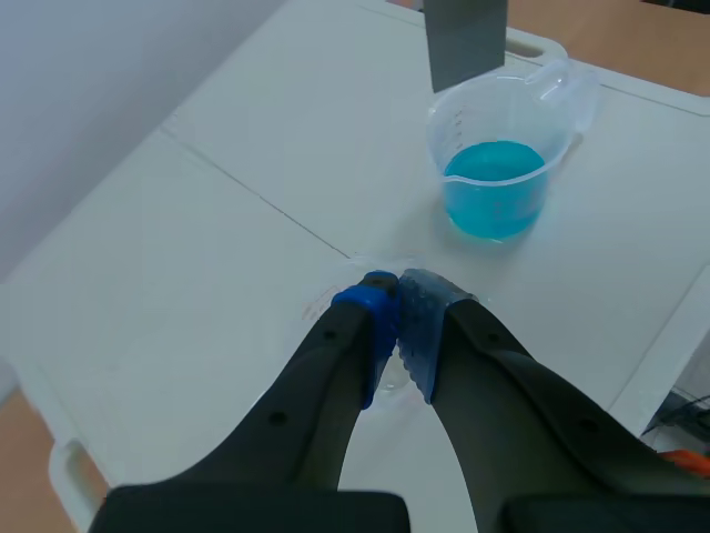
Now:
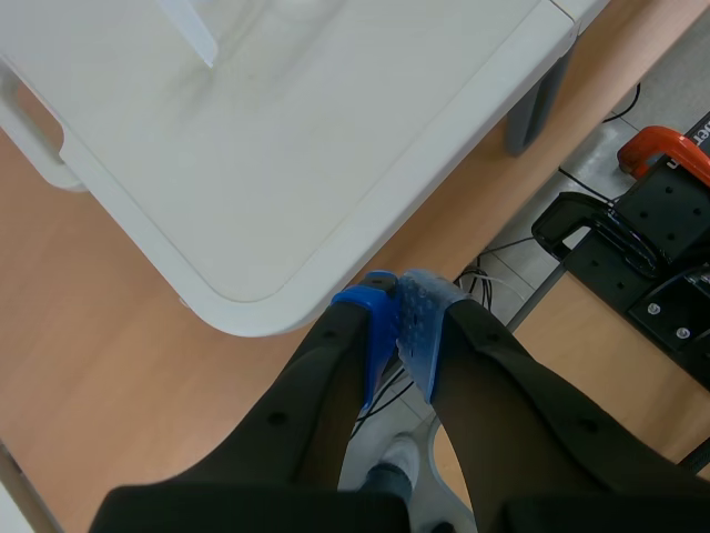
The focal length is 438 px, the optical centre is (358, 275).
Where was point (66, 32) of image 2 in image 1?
[150, 421]
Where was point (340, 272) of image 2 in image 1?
out of view
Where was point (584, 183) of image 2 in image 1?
hidden
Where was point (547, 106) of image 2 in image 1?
hidden
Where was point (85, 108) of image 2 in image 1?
hidden
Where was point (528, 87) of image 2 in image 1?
hidden
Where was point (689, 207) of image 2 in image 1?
out of view
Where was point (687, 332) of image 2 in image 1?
out of view
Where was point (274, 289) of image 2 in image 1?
out of view
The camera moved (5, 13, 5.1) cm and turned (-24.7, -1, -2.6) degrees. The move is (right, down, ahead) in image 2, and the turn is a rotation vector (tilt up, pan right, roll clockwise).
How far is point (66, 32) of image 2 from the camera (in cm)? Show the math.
Match in image 1: (150, 421)
Lens distortion: small
Without the rotation = (150, 421) rotated by (24.7, 1, 2.6) degrees = (166, 218)
Shift in y = 218 - 32 = 186 px
Pixels from centre = 218 - 275 = -57 px
Depth = (focal length * move down - pixels from centre * move ahead) / shift = (438 * 13 - (-57) * 5.1) / 186 = (5694 - (-290.7)) / 186 = 5984.7 / 186 = 32.2 cm
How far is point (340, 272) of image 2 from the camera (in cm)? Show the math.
Match in image 1: out of view, so can't triangulate
Depth by eye ~ 25.8 cm
